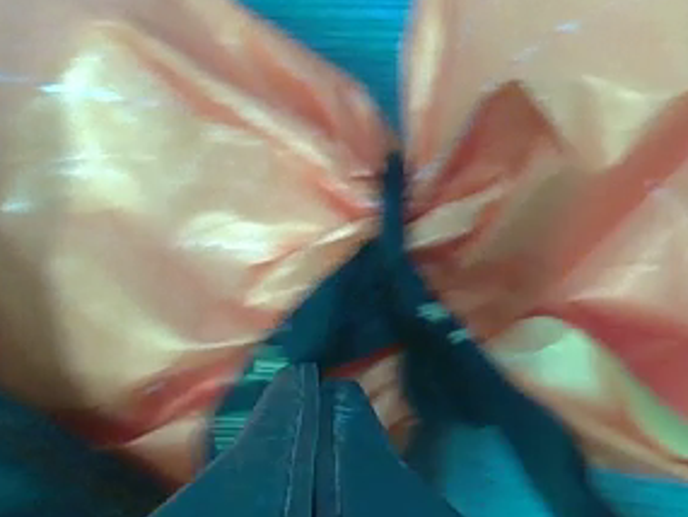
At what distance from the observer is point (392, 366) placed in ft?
0.547

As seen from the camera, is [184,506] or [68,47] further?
[68,47]

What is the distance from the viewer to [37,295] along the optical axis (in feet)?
0.562

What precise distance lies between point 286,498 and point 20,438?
0.082 metres

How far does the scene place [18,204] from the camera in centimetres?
17.2

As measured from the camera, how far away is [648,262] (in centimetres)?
14.9

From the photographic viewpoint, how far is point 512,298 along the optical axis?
15.8cm

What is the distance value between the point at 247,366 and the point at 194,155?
0.038 metres

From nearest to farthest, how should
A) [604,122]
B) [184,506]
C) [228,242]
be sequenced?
1. [184,506]
2. [604,122]
3. [228,242]

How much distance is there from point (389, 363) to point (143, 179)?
54 mm

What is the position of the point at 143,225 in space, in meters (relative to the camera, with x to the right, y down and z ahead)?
(-0.035, -0.006, 0.167)

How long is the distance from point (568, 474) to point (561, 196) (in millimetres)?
48

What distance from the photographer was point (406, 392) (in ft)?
0.568

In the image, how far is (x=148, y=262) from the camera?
16.7 cm

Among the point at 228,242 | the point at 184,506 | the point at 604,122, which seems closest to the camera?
the point at 184,506

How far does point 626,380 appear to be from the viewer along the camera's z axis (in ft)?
0.503

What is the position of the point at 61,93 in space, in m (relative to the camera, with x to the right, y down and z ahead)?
(-0.051, -0.030, 0.172)

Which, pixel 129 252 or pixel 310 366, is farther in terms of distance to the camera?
pixel 129 252

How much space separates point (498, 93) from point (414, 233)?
0.088 ft

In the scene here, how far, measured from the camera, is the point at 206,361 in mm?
166

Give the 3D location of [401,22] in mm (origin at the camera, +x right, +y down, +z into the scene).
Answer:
(12, -50, 205)

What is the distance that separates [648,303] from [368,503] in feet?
0.244

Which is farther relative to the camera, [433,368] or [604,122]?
[433,368]
